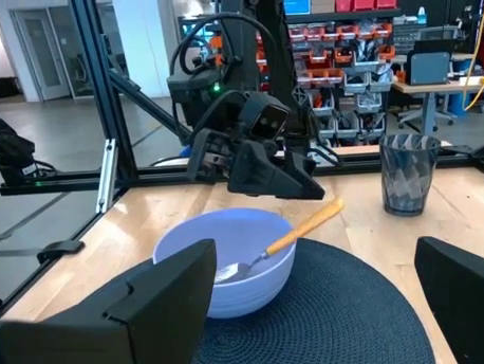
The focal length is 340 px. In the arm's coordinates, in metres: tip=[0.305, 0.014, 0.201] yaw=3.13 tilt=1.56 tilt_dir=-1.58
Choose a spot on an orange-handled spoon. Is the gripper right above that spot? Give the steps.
Orange-handled spoon: at (301, 228)
Spot straight below the gripper: below the image
Offset right in the image ≈ -0.001 m
Offset up in the image ≈ 0.219 m
Image right, in the arm's axes = (cos(yaw), sin(yaw)) = (cos(3.13), sin(3.13)) = (-1.000, 0.012)
Image up, in the arm's axes = (-sin(yaw), cos(yaw)) = (-0.012, -1.000)
Move = offset right * image right + offset up * image up = -0.001 * (-1.000, 0.012) + 0.219 * (-0.012, -1.000) = (-0.002, -0.219) m
New position = tip + move = (0.305, 0.014) + (-0.002, -0.219) = (0.303, -0.205) m
Distance to move = sqrt((-0.002)^2 + (-0.219)^2) = 0.219 m
Lined up (within 0.02 m)? 0.219 >= 0.02, so no
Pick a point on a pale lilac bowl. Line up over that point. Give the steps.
Pale lilac bowl: at (225, 258)
Spot straight below the gripper: below the image
Offset right in the image ≈ -0.096 m
Offset up in the image ≈ 0.267 m
Image right, in the arm's axes = (cos(yaw), sin(yaw)) = (cos(3.13), sin(3.13)) = (-1.000, 0.012)
Image up, in the arm's axes = (-sin(yaw), cos(yaw)) = (-0.012, -1.000)
Move = offset right * image right + offset up * image up = -0.096 * (-1.000, 0.012) + 0.267 * (-0.012, -1.000) = (0.093, -0.268) m
New position = tip + move = (0.305, 0.014) + (0.093, -0.268) = (0.398, -0.254) m
Distance to move = sqrt(0.093^2 + (-0.268)^2) = 0.284 m
Lined up before the move (within 0.02 m)? 0.284 >= 0.02, so no
